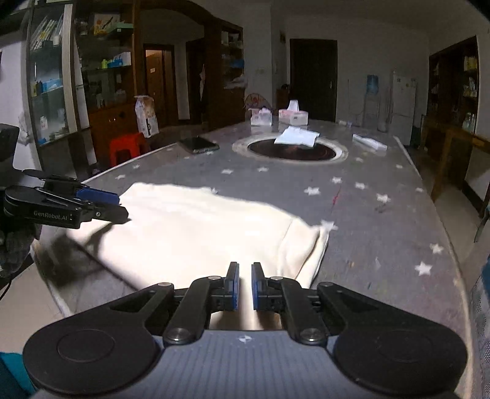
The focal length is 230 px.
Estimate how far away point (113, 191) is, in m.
0.369
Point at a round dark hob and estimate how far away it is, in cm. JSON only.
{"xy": [264, 147], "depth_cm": 59.1}
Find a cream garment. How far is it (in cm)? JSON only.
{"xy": [182, 234], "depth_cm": 21.4}
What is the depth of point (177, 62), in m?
4.222
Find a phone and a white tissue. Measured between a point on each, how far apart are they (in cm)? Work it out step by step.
Phone: pixel (196, 144), depth ≈ 59.0 cm
White tissue: pixel (296, 136), depth ≈ 67.1 cm
Difference across the image ≈ 29.8 cm
Depth difference = 67.1 - 59.0 = 8.1 cm
Total distance = √(difference across the image² + depth difference²) = √(29.8² + 8.1²) = 30.9 cm
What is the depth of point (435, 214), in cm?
28.2
